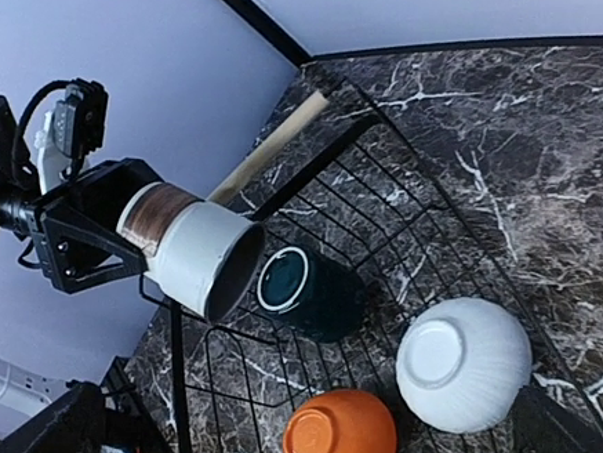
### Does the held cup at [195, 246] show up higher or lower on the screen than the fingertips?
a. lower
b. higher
b

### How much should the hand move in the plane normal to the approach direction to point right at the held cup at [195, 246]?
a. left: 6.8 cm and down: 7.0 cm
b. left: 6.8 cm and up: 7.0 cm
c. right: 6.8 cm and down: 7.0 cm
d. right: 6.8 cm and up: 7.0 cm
a

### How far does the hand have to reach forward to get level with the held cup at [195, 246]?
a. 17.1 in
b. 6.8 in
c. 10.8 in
b

